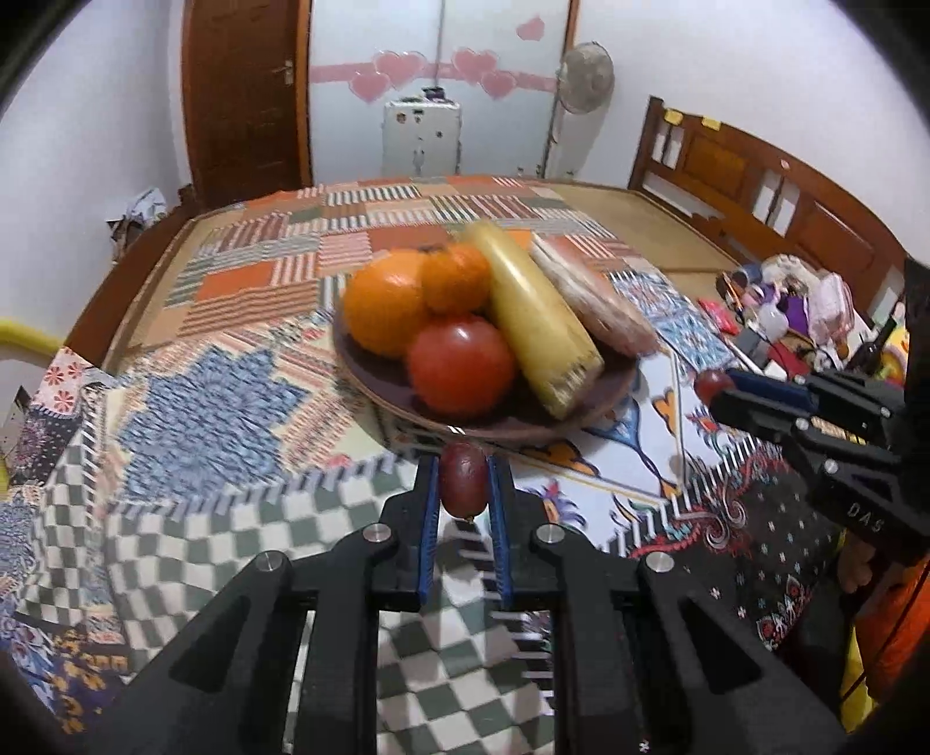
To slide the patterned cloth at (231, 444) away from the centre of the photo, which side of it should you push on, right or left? right
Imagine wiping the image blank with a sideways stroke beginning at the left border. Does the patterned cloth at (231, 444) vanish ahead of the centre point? yes
